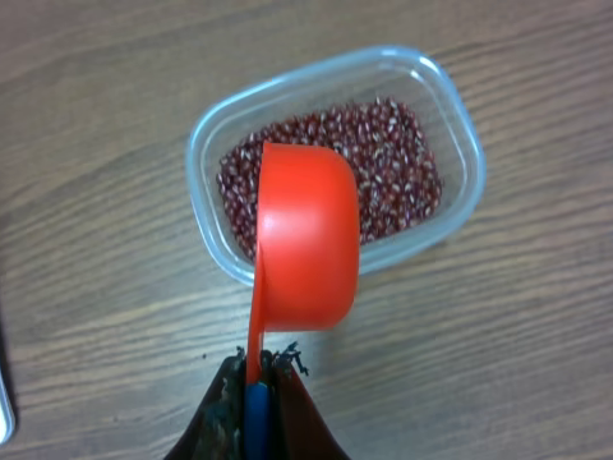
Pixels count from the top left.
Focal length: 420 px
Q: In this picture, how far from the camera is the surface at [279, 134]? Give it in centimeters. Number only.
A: 26.4
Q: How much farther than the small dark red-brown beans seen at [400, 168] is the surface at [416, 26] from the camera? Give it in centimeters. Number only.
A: 6.1
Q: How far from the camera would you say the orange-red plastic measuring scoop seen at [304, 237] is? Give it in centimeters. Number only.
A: 9.1
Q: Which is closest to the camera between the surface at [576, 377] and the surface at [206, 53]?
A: surface at [576, 377]
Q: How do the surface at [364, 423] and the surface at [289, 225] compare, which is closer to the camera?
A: surface at [289, 225]
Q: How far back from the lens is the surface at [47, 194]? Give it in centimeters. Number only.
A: 30.5
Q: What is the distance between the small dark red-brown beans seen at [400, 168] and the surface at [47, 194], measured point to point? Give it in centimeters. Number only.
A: 26.3
